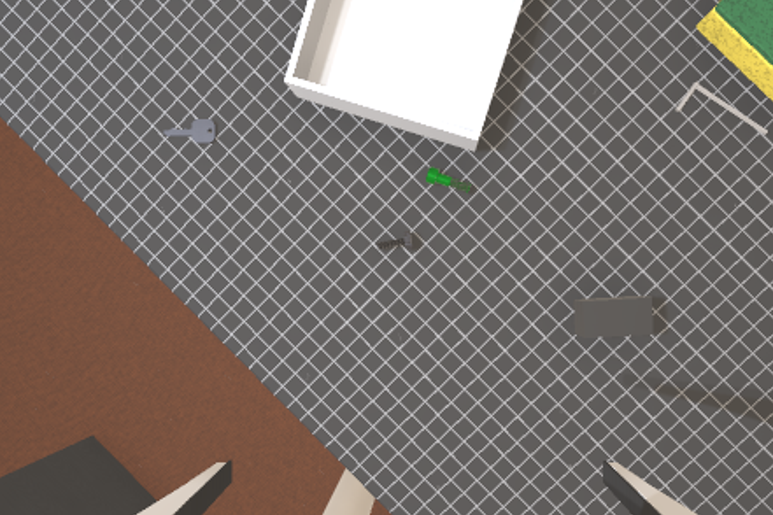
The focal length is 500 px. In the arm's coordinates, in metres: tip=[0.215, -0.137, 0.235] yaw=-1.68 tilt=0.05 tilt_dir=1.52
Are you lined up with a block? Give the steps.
Block: pixel (612, 316)
Going straight down, the gripper lands at: (434, 339)
Offset right in the picture: about 0.129 m
Offset up in the picture: about 0.021 m
Picture right, in the arm's axes = (cos(yaw), sin(yaw)) = (cos(-1.68), sin(-1.68)) = (-0.109, -0.994)
Picture up, in the arm's axes = (-sin(yaw), cos(yaw)) = (0.994, -0.109)
Move = offset right * picture right + offset up * picture up = 0.129 * (-0.109, -0.994) + 0.021 * (0.994, -0.109) = (0.007, -0.131) m
Goal = tip + move = (0.215, -0.137) + (0.007, -0.131) = (0.222, -0.268) m
Length of the move = sqrt(0.007^2 + (-0.131)^2) = 0.131 m
Lined up (within 0.02 m)? 0.131 >= 0.02, so no
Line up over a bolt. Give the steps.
Bolt: pixel (398, 242)
Going straight down, the gripper lands at: (434, 339)
Offset right in the picture: about -0.027 m
Offset up in the picture: about 0.076 m
Picture right, in the arm's axes = (cos(yaw), sin(yaw)) = (cos(-1.68), sin(-1.68)) = (-0.109, -0.994)
Picture up, in the arm's axes = (-sin(yaw), cos(yaw)) = (0.994, -0.109)
Move = offset right * picture right + offset up * picture up = -0.027 * (-0.109, -0.994) + 0.076 * (0.994, -0.109) = (0.078, 0.019) m
Goal = tip + move = (0.215, -0.137) + (0.078, 0.019) = (0.293, -0.118) m
Length of the move = sqrt(0.078^2 + 0.019^2) = 0.080 m
Lined up to begin with (within 0.02 m)? 0.080 >= 0.02, so no
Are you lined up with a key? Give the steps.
Key: pixel (197, 132)
Going straight down, the gripper lands at: (434, 339)
Offset right in the picture: about -0.189 m
Offset up in the picture: about 0.165 m
Picture right, in the arm's axes = (cos(yaw), sin(yaw)) = (cos(-1.68), sin(-1.68)) = (-0.109, -0.994)
Picture up, in the arm's axes = (-sin(yaw), cos(yaw)) = (0.994, -0.109)
Move = offset right * picture right + offset up * picture up = -0.189 * (-0.109, -0.994) + 0.165 * (0.994, -0.109) = (0.185, 0.170) m
Goal = tip + move = (0.215, -0.137) + (0.185, 0.170) = (0.400, 0.033) m
Length of the move = sqrt(0.185^2 + 0.170^2) = 0.251 m
Lined up (within 0.02 m)? 0.251 >= 0.02, so no
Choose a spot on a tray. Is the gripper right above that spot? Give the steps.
Tray: pixel (412, 11)
Going straight down, the gripper lands at: (434, 339)
Offset right in the picture: about -0.017 m
Offset up in the picture: about 0.255 m
Picture right, in the arm's axes = (cos(yaw), sin(yaw)) = (cos(-1.68), sin(-1.68)) = (-0.109, -0.994)
Picture up, in the arm's axes = (-sin(yaw), cos(yaw)) = (0.994, -0.109)
Move = offset right * picture right + offset up * picture up = -0.017 * (-0.109, -0.994) + 0.255 * (0.994, -0.109) = (0.255, -0.011) m
Goal = tip + move = (0.215, -0.137) + (0.255, -0.011) = (0.470, -0.148) m
Length of the move = sqrt(0.255^2 + (-0.011)^2) = 0.255 m
Lined up (within 0.02 m)? 0.255 >= 0.02, so no
